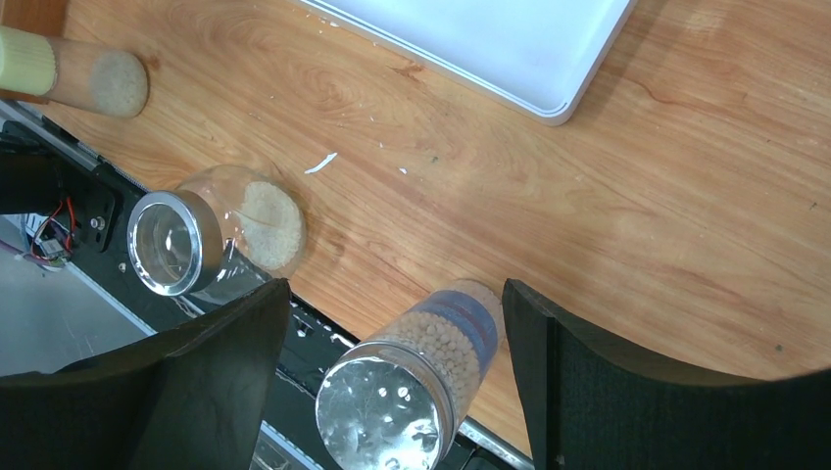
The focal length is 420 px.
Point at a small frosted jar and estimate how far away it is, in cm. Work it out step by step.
Location: (87, 75)
Edges: (65, 102), (78, 41)
Span in the image = √((78 - 65)² + (102 - 41)²) = 62 px
Actual span ≈ 5.3 cm
Depth = focal length × actual span / span in the image = 420 × 5.3 / 62 = 35.9 cm
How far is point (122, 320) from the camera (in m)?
0.445
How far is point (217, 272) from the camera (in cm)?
27.4
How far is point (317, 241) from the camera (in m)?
0.346
